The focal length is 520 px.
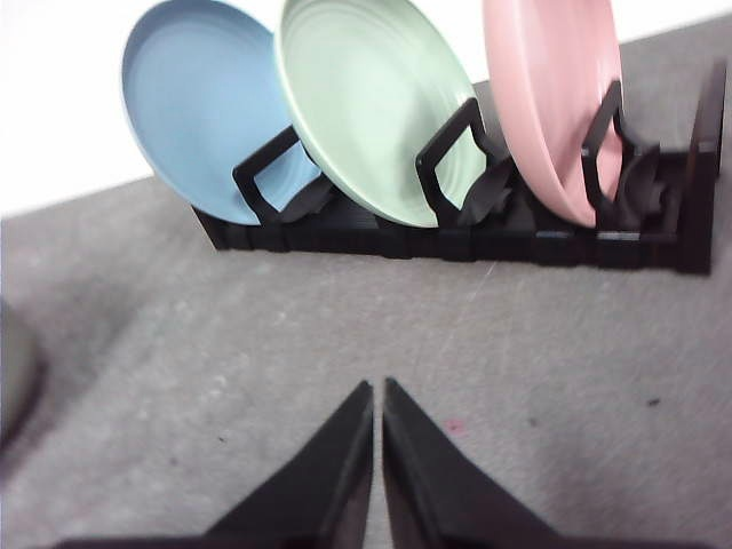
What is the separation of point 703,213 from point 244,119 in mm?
385

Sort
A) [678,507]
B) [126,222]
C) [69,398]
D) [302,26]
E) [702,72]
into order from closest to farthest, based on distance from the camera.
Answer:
1. [678,507]
2. [302,26]
3. [69,398]
4. [702,72]
5. [126,222]

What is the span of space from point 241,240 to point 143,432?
204 mm

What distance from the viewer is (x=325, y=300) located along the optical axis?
0.38 m

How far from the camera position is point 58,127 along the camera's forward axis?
759mm

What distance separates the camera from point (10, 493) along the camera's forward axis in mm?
309

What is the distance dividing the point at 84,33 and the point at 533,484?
0.76m

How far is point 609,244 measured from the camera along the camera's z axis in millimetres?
304

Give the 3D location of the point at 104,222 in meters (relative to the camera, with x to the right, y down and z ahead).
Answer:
(-0.349, -0.065, 0.668)

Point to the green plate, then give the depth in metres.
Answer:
(378,109), 0.396 metres

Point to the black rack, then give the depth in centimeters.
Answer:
(458,235), 35.6 centimeters

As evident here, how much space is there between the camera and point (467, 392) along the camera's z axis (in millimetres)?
269

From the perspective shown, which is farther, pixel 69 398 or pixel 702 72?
pixel 702 72

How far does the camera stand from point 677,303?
0.28 metres

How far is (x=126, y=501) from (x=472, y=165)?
33.0cm

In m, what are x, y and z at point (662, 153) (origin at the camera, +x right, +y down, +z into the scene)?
(0.199, -0.083, 0.361)

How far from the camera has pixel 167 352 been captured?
38.3 cm

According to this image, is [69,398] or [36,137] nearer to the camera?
[69,398]

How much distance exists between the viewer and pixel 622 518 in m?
0.20
